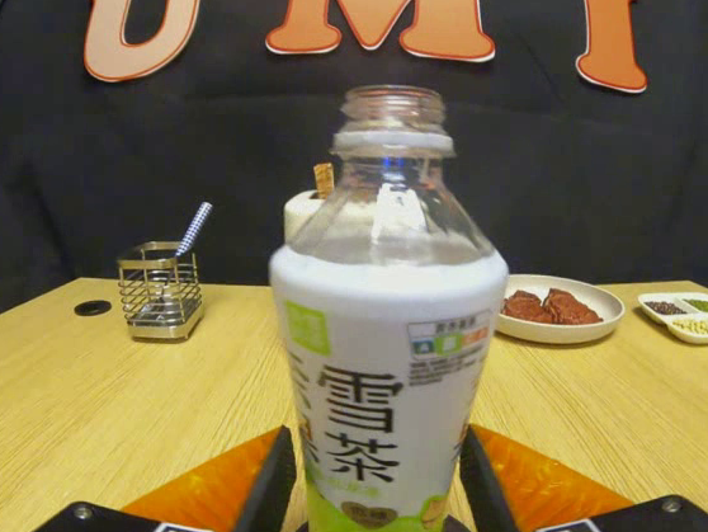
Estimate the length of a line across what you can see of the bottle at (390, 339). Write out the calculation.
True span ≈ 5.0 cm
Endpoints: (276, 312), (484, 362)
Span in pixels = √((484 − 276)² + (362 − 312)²) = 214 px
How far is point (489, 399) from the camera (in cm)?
28.4
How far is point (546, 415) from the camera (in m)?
0.257
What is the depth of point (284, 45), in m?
0.502
